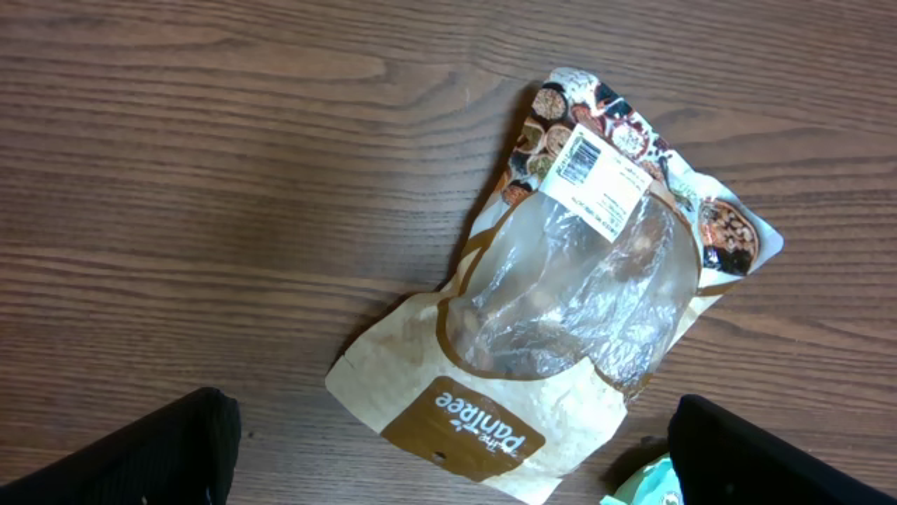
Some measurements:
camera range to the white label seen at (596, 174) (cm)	21.7
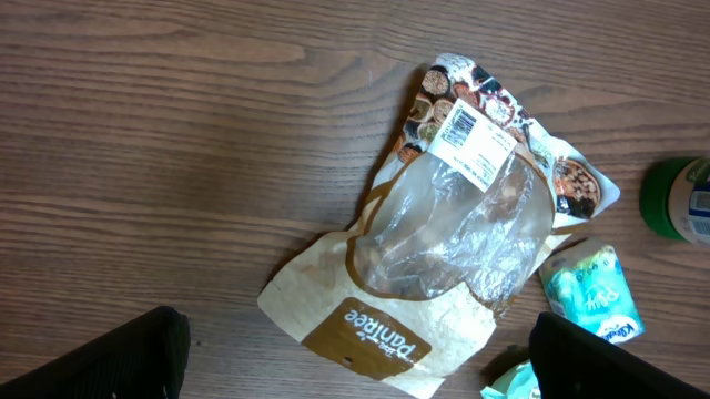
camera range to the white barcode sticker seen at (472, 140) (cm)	22.1
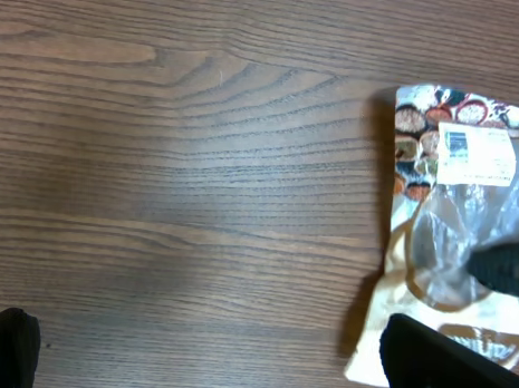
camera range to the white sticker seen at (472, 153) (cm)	25.3
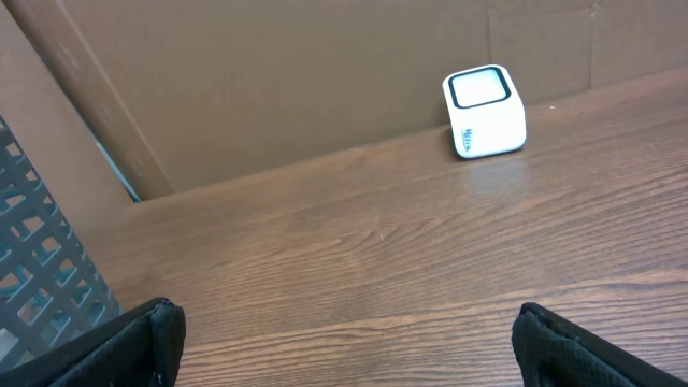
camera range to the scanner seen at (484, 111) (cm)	44.5
